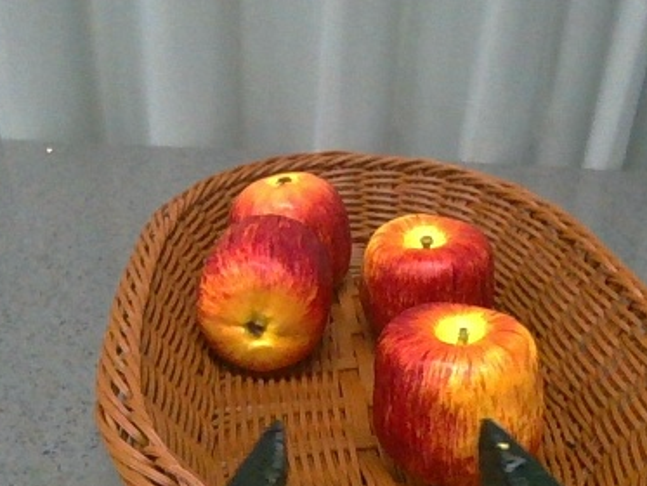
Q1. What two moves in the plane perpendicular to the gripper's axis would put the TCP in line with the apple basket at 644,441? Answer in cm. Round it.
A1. 12 centimetres right, 11 centimetres down

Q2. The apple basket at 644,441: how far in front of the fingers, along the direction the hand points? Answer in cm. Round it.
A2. approx. 12 centimetres

